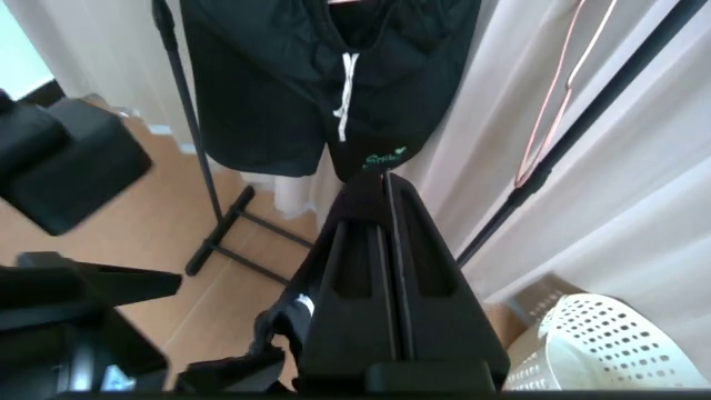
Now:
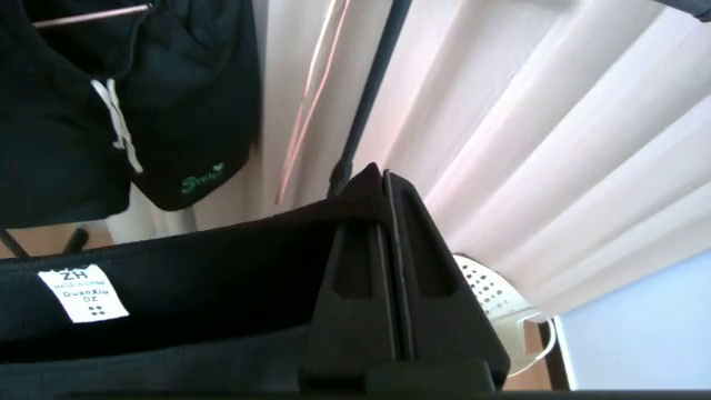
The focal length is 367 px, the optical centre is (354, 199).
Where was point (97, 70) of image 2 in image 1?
[351, 45]
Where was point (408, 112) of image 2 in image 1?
[606, 130]
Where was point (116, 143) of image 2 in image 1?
[335, 112]
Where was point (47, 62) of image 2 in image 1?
[319, 33]
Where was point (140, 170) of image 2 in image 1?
[343, 139]
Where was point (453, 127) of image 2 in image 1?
[667, 153]
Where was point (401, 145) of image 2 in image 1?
[586, 164]
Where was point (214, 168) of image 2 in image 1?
[396, 151]
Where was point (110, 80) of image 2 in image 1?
[355, 55]
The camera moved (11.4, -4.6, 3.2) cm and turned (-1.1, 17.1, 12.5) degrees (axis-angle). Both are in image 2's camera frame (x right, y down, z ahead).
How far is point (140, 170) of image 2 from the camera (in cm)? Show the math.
Match in image 1: (343, 139)
Lens distortion: small
Corrected for the turn = (343, 139) rotated by (1.1, -17.1, -12.5) degrees = (215, 144)
Disparity in x = 215 - 140 = 75 px
Pixels from centre = 215 - 354 = -139 px
Depth = (focal length · move right - pixels from centre · move ahead) / disparity = (367 · 11.4 - (-139) · 3.2) / 75 = (4183.8 - (-444.8)) / 75 = 4628.6 / 75 = 61.7 cm
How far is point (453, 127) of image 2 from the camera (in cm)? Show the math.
Match in image 1: (667, 153)
Lens distortion: small
Corrected for the turn = (667, 153) rotated by (1.1, -17.1, -12.5) degrees = (500, 109)
Disparity in x = 500 - 453 = 47 px
Pixels from centre = 500 - 354 = 146 px
Depth = (focal length · move right - pixels from centre · move ahead) / disparity = (367 · 11.4 - 146 · 3.2) / 47 = (4183.8 - 467.2) / 47 = 3716.6 / 47 = 79.1 cm
